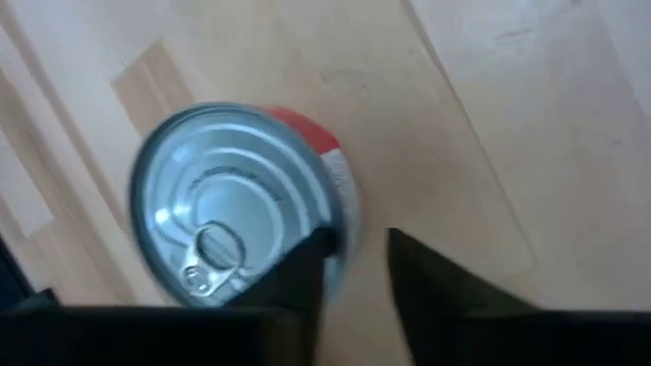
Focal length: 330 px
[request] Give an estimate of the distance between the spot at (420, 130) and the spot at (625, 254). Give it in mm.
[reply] approx 80 millimetres
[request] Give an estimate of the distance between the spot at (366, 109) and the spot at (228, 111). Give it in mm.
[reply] approx 63 millimetres
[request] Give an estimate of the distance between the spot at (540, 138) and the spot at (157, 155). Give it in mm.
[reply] approx 164 millimetres
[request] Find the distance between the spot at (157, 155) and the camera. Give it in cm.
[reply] Depth: 16 centimetres.
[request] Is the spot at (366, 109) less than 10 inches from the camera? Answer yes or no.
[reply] yes
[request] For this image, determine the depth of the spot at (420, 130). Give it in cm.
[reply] It's about 12 centimetres away.
